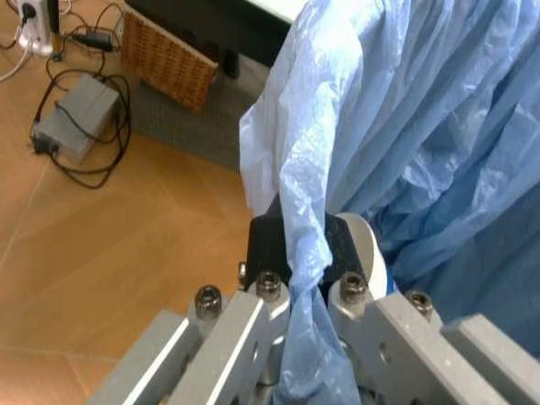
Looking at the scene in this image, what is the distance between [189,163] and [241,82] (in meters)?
0.367

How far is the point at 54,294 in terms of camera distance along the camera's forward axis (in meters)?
0.740

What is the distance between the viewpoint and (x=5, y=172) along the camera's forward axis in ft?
2.710

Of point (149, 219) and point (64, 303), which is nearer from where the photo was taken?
point (64, 303)

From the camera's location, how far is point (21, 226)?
782 mm

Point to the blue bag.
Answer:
(303, 254)

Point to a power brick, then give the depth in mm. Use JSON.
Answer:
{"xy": [73, 125], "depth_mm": 925}

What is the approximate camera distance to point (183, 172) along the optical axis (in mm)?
1069

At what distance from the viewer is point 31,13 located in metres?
0.973

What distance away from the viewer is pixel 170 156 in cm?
107.6

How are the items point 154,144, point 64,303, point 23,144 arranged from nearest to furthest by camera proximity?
point 64,303
point 23,144
point 154,144

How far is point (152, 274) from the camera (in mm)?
861

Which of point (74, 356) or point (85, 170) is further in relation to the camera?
point (85, 170)

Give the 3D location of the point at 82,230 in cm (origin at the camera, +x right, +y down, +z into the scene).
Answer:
(-53.3, 5.9, 83.9)

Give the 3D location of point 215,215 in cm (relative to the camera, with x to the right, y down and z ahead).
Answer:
(-19.1, 3.4, 104.0)

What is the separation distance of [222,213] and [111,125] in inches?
17.72

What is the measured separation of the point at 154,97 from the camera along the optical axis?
3.382 feet

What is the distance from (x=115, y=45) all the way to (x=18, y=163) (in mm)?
534

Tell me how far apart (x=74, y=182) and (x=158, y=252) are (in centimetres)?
29.8
